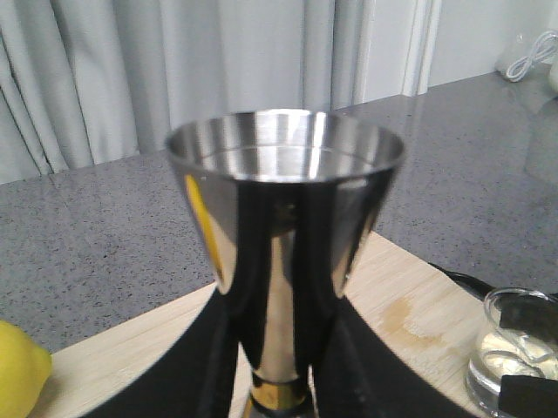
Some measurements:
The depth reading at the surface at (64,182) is 0.516 m.
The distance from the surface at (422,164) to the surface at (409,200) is 0.111 m.
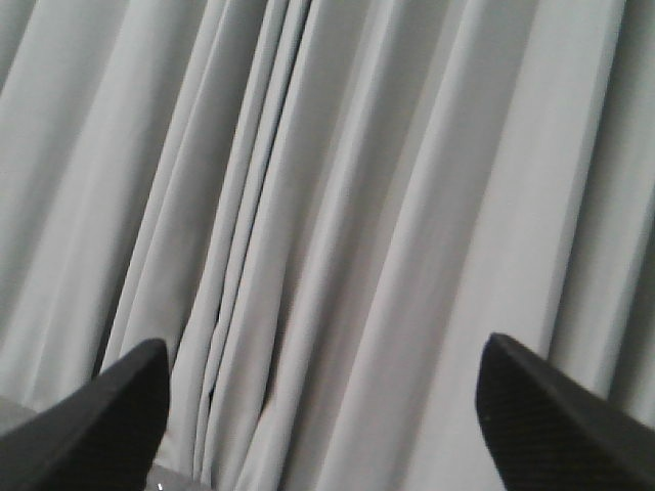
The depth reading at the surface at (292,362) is 0.679 m.
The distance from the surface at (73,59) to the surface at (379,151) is 0.536 m.
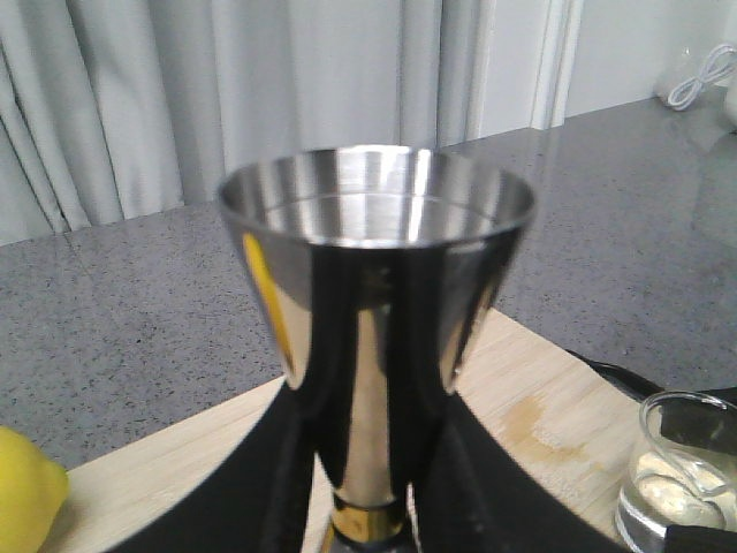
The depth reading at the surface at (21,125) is 0.473 m.
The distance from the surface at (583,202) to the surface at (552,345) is 0.302 m.
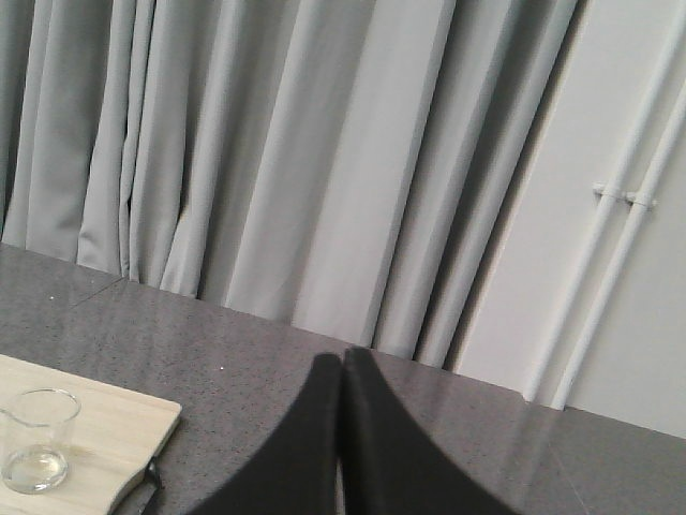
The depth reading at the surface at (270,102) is 0.793 m.
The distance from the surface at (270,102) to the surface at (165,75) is 0.153 m.
